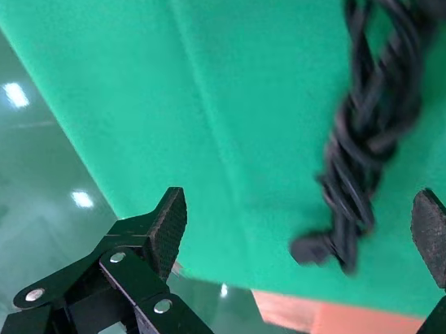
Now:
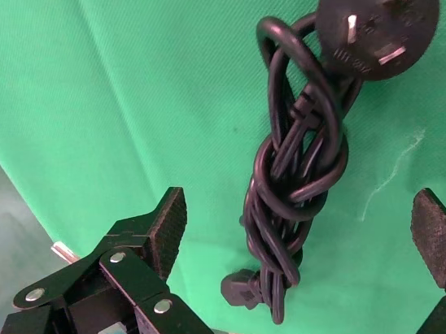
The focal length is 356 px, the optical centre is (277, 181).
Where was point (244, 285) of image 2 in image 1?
[314, 241]
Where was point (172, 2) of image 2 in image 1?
out of view
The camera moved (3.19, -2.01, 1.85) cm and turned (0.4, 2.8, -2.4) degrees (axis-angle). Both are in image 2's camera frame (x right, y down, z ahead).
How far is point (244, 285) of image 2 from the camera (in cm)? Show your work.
In image 1: (314, 241)
Lens distortion: small
Without the rotation = (314, 241) rotated by (-0.4, -2.8, 2.4) degrees = (294, 244)
Parallax in x = 294 − 244 = 50 px
Pixels from centre = 294 − 277 = 17 px
Depth = (focal length × move right − pixels from centre × move ahead) / parallax = (356 × 3.19 − 17 × 1.85) / 50 = (1135.64 − 31.45) / 50 = 1104.19 / 50 = 22.1 cm
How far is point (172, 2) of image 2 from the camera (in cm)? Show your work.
In image 1: out of view, so can't triangulate
Estimated depth ≈ 15.4 cm
